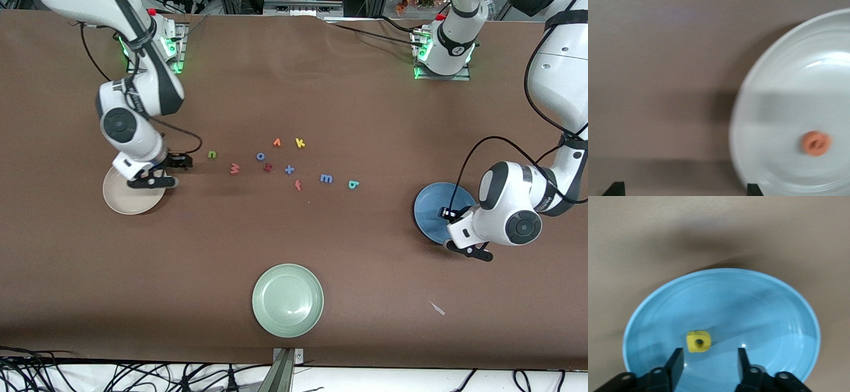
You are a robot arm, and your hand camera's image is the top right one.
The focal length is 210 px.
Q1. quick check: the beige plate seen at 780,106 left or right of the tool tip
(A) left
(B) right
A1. B

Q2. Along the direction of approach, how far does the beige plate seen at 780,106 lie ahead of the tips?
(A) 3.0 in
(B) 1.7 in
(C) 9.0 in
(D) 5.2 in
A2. B

